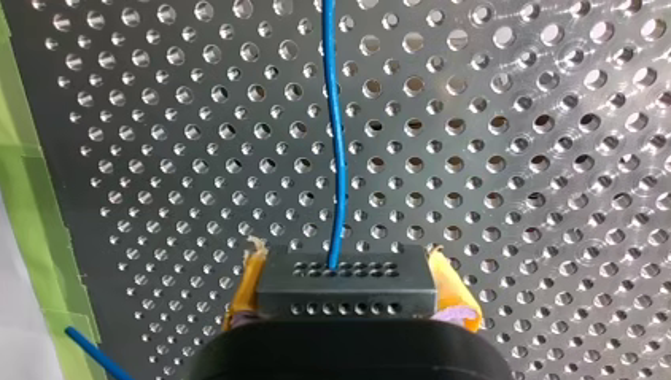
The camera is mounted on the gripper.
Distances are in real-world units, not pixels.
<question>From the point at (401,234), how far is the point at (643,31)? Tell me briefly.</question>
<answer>approx 14.5 centimeters</answer>
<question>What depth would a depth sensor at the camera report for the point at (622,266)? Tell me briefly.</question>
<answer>Its depth is about 25.0 centimeters.</answer>
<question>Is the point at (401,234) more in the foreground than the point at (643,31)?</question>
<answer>no</answer>
